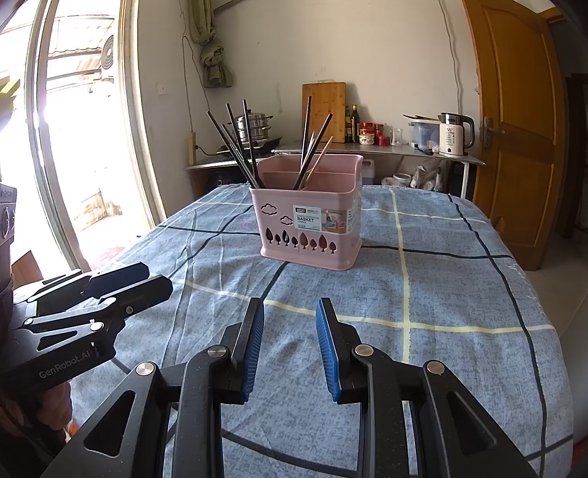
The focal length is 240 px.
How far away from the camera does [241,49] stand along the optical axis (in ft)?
4.60

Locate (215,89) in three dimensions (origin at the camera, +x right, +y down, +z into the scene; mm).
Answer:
(-613, -1203, 1566)

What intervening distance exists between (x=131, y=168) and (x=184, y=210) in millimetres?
1047

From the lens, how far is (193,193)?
1.59 metres

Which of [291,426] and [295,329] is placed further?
[295,329]

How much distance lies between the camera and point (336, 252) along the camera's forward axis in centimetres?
31.6

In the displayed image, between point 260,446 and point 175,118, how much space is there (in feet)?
5.53

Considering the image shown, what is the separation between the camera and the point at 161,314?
0.857 feet

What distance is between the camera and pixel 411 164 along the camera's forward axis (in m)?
1.45

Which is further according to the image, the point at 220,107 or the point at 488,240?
the point at 220,107

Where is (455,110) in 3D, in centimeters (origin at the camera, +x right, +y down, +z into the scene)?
(110.5, -88.5, 117.6)

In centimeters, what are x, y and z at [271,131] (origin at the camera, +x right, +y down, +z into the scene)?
(-16.7, -82.1, 168.7)

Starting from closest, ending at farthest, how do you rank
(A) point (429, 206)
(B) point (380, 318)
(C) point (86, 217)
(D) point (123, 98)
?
(B) point (380, 318) < (A) point (429, 206) < (D) point (123, 98) < (C) point (86, 217)

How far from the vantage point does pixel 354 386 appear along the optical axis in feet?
0.21

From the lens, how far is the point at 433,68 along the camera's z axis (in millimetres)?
1091

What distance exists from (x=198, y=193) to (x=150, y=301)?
5.391 feet

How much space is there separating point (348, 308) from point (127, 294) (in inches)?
8.59

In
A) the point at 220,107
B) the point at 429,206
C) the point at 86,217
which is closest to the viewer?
the point at 429,206

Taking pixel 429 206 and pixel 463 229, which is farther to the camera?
pixel 429 206

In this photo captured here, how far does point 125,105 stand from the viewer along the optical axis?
39.63 inches

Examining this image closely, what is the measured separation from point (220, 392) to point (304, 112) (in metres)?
1.77

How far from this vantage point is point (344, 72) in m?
1.33
